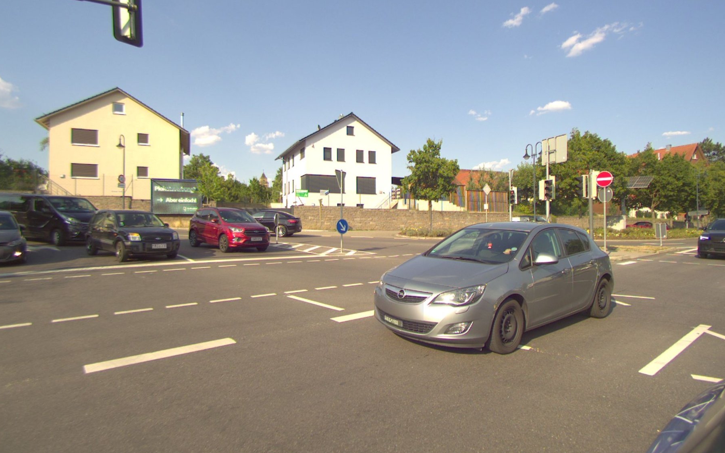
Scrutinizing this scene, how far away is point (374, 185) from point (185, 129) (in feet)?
64.7

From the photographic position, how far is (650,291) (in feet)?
26.8

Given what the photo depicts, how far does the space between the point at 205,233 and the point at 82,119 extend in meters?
25.9

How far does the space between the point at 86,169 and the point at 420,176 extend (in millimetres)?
27933

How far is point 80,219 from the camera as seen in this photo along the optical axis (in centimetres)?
1602

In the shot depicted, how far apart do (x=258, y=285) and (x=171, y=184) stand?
27.3 metres

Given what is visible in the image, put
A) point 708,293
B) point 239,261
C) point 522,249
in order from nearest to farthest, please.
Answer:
1. point 522,249
2. point 708,293
3. point 239,261

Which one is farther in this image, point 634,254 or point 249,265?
point 634,254

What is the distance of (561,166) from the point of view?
3011 centimetres

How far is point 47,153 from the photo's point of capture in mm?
32523

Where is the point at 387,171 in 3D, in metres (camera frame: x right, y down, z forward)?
(2.79, -6.02, 45.05)

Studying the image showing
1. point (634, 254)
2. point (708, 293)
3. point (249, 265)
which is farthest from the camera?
point (634, 254)

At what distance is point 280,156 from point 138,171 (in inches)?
667

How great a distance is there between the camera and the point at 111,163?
34.5 metres

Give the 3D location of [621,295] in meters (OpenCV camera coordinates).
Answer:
(5.06, 1.30, 7.81)

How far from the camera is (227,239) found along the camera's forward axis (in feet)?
49.0

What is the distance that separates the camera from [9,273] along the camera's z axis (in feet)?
31.5

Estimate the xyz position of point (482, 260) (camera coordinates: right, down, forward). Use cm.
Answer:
(149, 40, 498)

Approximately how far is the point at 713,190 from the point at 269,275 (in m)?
51.7

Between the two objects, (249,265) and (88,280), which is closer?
(88,280)

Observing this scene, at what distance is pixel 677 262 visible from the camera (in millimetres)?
13705

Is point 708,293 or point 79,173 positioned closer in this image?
point 708,293

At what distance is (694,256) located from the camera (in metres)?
15.6
